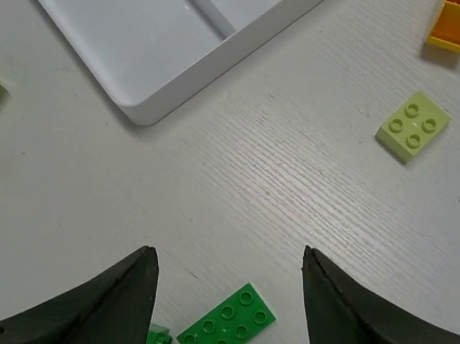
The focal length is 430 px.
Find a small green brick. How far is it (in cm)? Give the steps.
Pixel: (411, 128)
Endpoints: (389, 149), (434, 104)
Size in pixels = √((434 − 389)² + (149 − 104)²) = 64 px
Actual size ≈ 4.4 cm
Distance = focal length × actual size / size in pixels = 430 × 4.4 / 64 = 29.6 cm
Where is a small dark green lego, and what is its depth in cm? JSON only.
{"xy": [158, 339], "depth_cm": 27.8}
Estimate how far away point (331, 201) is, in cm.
31.0
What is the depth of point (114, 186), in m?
0.327
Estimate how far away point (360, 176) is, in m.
0.312
